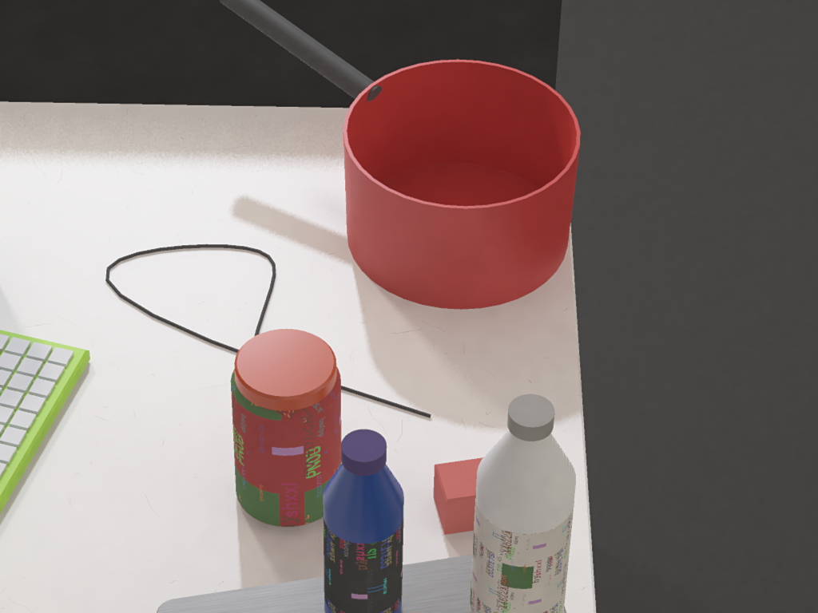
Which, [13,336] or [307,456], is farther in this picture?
[13,336]

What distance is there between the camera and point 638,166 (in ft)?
11.327

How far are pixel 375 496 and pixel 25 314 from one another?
540mm

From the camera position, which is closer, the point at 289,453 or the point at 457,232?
the point at 289,453

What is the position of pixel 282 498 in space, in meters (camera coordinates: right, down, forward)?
(-0.096, 0.145, 1.801)

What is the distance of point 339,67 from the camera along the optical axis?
6.758 ft

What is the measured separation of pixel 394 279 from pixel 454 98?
7.55 inches

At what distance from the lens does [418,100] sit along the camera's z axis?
2.096 meters

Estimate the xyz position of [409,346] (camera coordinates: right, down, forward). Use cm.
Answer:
(0.0, 3.3, 198.0)

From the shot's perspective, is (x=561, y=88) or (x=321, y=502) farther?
(x=561, y=88)

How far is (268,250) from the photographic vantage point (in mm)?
2065

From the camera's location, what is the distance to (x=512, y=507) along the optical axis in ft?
5.075

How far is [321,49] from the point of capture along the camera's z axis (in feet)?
6.791

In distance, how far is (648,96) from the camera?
357.4 centimetres

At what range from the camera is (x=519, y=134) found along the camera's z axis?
6.915 feet

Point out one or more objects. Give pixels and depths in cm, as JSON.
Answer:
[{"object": "bottle", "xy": [363, 530], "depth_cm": 157.5}, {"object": "pot", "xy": [448, 160], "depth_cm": 214.9}]

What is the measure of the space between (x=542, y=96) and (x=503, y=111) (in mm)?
51

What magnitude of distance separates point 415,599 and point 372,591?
0.066 meters
